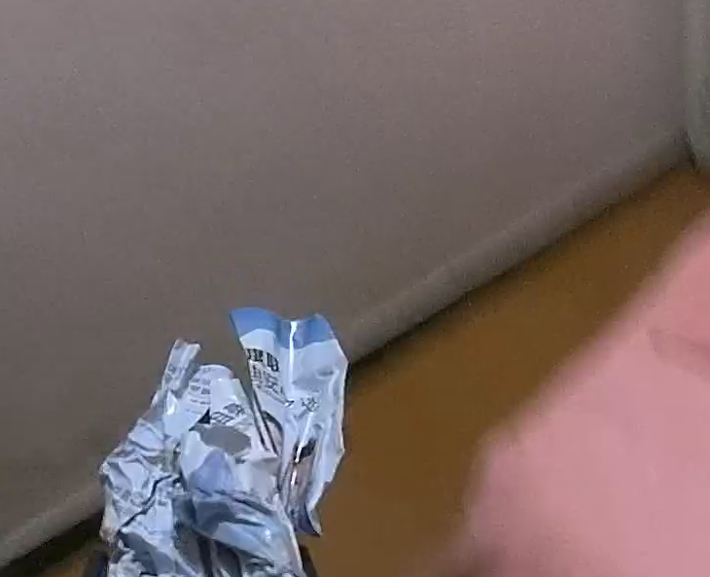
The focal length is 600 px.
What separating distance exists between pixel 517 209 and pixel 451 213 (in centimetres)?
28.1

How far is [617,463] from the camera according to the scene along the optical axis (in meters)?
0.486

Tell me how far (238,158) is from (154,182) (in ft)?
0.461

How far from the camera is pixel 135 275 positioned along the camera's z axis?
82.1 cm

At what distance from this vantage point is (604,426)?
525 mm

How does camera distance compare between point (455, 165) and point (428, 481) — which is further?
point (455, 165)

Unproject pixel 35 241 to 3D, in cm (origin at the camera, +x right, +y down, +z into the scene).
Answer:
(-40.2, -7.5, 69.4)

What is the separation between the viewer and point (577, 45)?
1429 millimetres

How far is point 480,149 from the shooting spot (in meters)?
1.287

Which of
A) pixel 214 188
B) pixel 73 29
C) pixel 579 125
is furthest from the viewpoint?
pixel 579 125

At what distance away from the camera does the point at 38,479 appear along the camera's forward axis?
813 mm

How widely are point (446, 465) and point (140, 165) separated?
0.703 meters

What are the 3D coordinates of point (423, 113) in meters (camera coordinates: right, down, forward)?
(0.142, -0.337, 1.117)

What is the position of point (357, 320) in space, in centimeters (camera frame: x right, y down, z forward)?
(0.5, 6.4, 120.5)

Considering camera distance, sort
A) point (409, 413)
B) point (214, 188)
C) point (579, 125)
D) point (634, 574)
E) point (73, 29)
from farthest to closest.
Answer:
point (579, 125), point (409, 413), point (214, 188), point (73, 29), point (634, 574)

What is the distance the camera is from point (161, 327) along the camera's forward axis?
0.888 metres

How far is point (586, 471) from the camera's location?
18.95 inches

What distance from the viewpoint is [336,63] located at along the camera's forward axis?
0.935 meters

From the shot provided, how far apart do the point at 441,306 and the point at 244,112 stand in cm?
71.6

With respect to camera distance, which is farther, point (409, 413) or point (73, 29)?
point (409, 413)

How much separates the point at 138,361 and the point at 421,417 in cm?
54.2

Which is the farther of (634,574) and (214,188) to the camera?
(214,188)

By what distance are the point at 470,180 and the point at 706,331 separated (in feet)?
2.402
